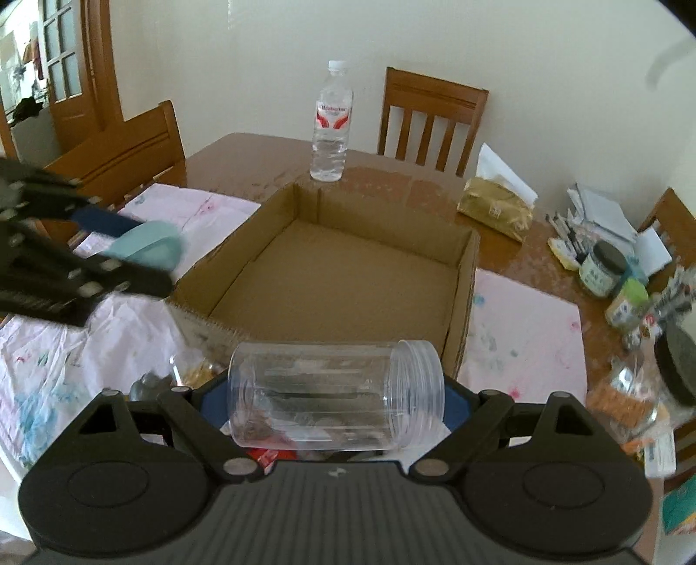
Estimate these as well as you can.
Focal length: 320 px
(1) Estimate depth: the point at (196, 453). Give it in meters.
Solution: 0.060 m
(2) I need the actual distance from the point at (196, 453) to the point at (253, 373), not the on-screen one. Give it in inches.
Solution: 2.2 in
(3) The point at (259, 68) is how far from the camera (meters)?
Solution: 1.131 m
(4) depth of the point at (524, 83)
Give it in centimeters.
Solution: 84.8 cm
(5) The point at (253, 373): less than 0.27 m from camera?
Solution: Yes
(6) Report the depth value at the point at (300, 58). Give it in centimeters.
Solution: 105.6 cm
